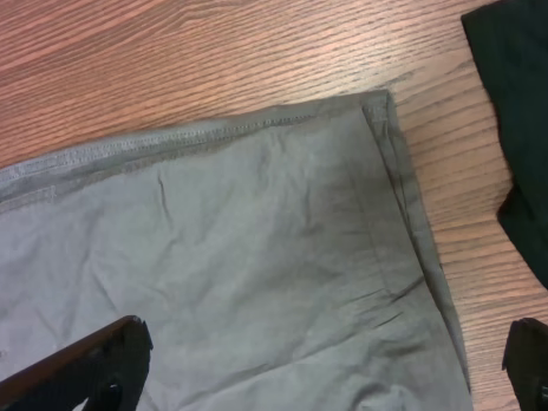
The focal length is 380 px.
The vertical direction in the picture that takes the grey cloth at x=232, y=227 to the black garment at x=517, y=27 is up.
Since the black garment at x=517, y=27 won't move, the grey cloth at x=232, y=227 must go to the right in the image to meet it.
